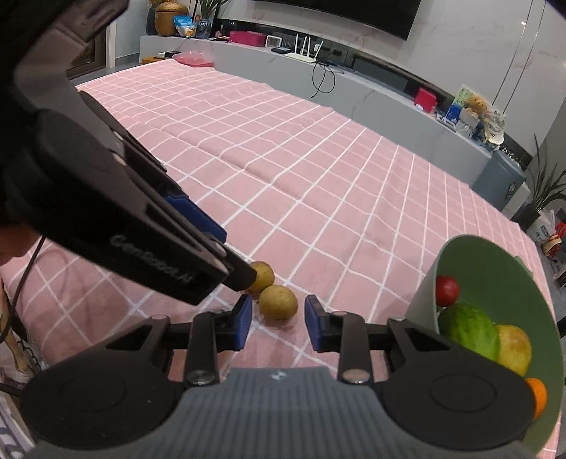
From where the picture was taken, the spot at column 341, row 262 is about 9.3 inches away.
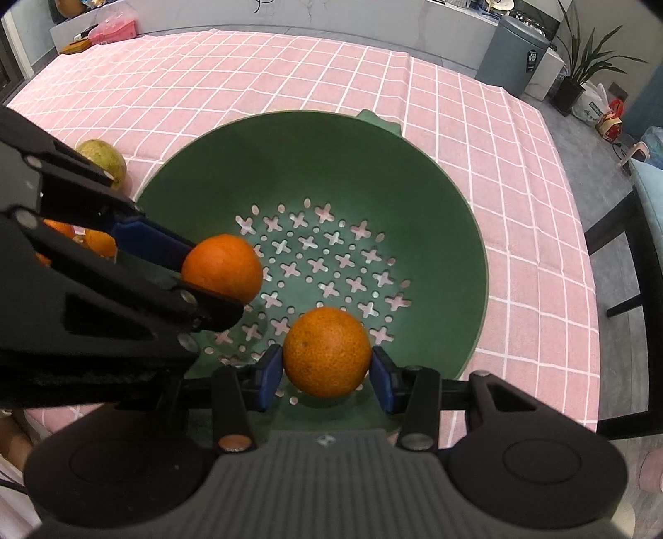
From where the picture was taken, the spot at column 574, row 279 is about 9.4 inches away.
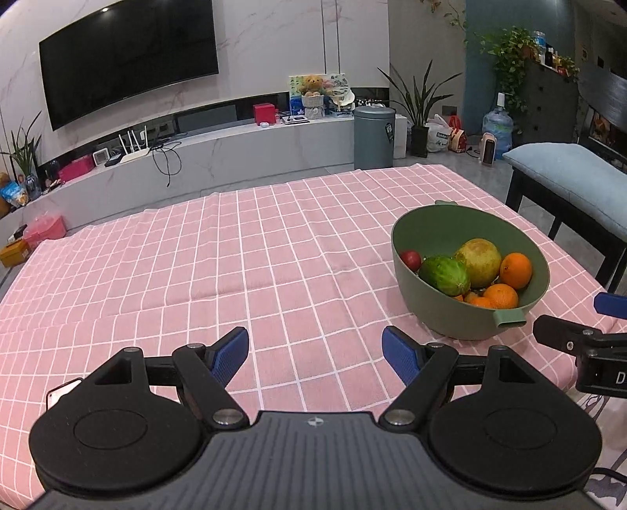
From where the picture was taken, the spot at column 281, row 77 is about 60.9 inches away.
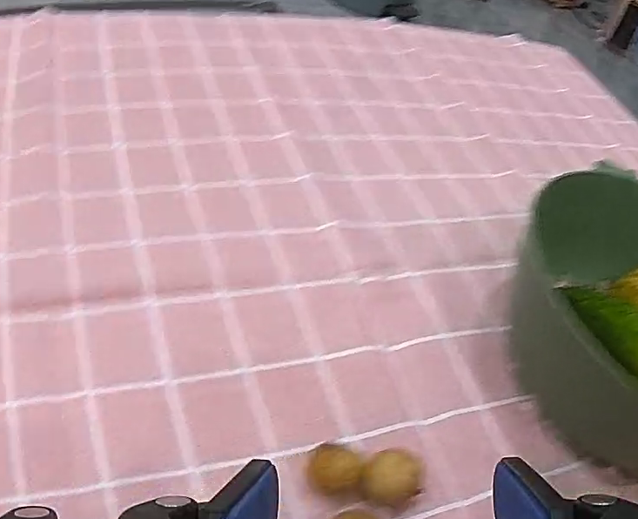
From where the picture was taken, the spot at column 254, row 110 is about 16.8 inches away.
